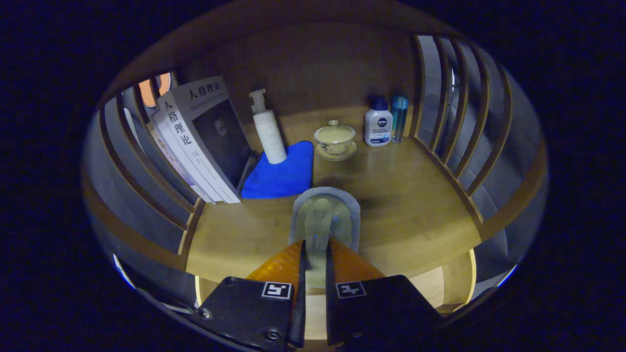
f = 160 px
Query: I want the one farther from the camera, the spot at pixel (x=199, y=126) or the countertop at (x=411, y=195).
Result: That would be the countertop at (x=411, y=195).
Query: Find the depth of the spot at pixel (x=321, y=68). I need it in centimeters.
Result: Around 23.8 centimeters.
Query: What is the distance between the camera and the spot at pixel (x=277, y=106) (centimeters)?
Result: Looks like 30.1 centimeters.
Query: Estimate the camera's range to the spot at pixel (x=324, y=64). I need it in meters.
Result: The camera is 0.231 meters from the spot at pixel (x=324, y=64).
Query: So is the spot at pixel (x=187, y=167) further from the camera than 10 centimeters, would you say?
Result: Yes
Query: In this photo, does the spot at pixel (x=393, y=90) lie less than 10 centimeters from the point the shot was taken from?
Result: No
